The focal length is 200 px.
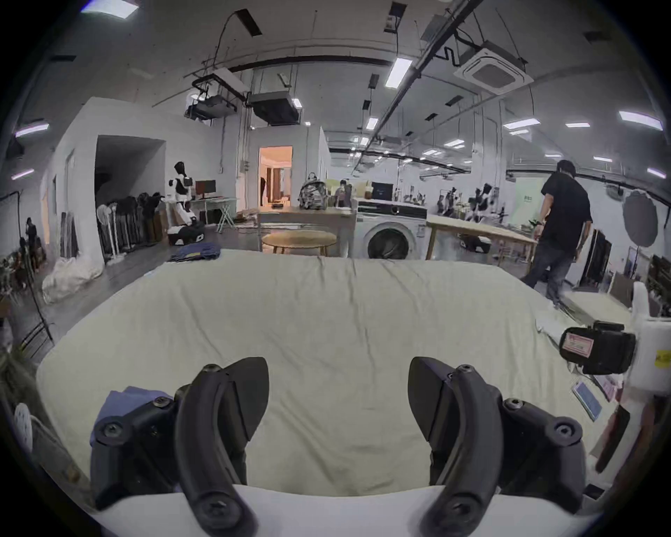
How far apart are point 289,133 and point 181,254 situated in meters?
6.120

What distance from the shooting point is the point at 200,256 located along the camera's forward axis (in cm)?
82.8

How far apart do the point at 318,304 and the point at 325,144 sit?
7.422 m

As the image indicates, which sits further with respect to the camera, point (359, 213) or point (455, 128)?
point (455, 128)

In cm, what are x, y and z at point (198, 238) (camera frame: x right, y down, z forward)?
(-248.3, -55.6, 302.1)

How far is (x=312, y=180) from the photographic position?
5.357 ft

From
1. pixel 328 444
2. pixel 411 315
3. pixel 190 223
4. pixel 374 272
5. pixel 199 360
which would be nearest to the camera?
pixel 328 444

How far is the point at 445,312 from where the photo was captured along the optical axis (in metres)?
0.573

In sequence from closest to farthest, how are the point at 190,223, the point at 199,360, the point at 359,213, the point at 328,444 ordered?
the point at 328,444 → the point at 199,360 → the point at 359,213 → the point at 190,223

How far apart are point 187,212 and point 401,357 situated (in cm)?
392.1

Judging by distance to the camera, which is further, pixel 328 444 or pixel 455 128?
pixel 455 128

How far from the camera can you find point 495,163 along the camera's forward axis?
4495mm

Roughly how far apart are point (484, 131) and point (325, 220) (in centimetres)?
687.2

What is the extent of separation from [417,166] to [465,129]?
2443 mm

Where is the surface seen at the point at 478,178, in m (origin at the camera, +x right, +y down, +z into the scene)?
(4.650, -2.942, 4.974)

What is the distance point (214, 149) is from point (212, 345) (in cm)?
656.7

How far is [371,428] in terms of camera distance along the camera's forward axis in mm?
257

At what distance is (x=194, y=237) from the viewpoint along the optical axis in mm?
2926

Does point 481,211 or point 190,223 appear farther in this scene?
point 481,211

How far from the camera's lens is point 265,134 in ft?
16.943

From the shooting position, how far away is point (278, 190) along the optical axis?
613.3 centimetres

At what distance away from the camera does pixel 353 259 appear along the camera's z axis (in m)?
0.982

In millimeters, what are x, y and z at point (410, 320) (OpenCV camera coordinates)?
(217, 148, 542)
